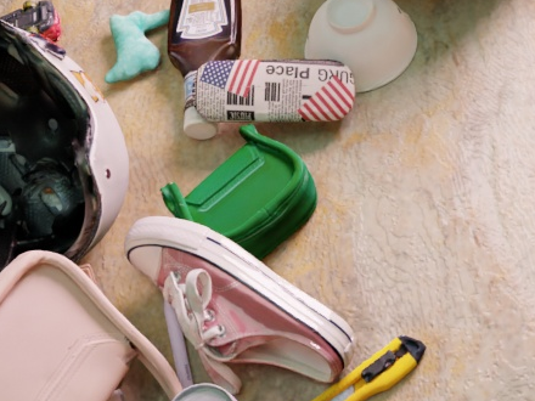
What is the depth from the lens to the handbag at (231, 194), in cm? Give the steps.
Edges: (179, 218), (279, 141)
Actual size parallel to the image plane ≈ 12.1 cm
Size in the image = √((279 - 179)² + (218 - 141)²) = 126 px
Focal length ≈ 1120 px
Distance from the camera = focal length × actual size / size in the image = 1120 × 12.1 / 126 = 107.6 cm
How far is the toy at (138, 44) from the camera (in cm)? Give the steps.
Edges: (133, 11), (133, 78)
Actual size parallel to the image plane ≈ 7.4 cm
Size in the image = 78 - 11 = 67 px
Distance from the camera = focal length × actual size / size in the image = 1120 × 7.4 / 67 = 123.7 cm
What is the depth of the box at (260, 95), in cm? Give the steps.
Edges: (185, 91), (355, 91)
Actual size parallel to the image plane ≈ 17.0 cm
Size in the image = 355 - 185 = 170 px
Distance from the camera = focal length × actual size / size in the image = 1120 × 17.0 / 170 = 112.0 cm
